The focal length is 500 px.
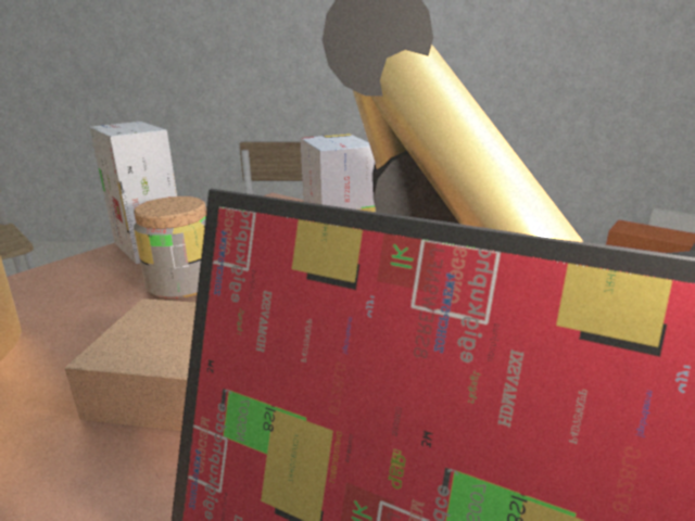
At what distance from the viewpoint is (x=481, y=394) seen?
20.6 centimetres

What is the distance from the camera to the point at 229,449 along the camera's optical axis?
0.26m

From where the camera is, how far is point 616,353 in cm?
18.5

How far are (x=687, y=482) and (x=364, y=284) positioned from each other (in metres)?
0.14

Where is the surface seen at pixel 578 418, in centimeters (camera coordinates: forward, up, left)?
(19.1, -6.0, -8.8)

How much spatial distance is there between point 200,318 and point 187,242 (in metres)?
0.31

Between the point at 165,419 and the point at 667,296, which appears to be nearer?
the point at 667,296

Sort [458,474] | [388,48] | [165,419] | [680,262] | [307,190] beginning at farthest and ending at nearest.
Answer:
[307,190] > [165,419] > [388,48] > [458,474] > [680,262]

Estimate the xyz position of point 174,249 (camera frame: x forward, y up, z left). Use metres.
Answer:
(0.551, 0.013, 0.191)

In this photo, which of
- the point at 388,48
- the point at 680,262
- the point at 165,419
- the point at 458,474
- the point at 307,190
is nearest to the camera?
the point at 680,262

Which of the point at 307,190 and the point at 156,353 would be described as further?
the point at 307,190

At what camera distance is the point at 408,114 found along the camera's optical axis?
0.32m

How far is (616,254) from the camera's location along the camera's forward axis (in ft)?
0.60

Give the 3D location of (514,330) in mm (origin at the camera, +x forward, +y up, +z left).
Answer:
(200, -28, -67)

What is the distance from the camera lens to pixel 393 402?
8.79 inches

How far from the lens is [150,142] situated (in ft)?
2.08

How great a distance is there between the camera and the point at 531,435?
0.20 meters

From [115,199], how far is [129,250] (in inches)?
2.76

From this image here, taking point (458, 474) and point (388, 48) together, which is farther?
point (388, 48)

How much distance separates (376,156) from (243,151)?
5.548ft

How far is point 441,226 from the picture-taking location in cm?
21.2

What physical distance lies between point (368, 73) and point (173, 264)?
1.103ft

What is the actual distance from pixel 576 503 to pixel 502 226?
15.7 cm
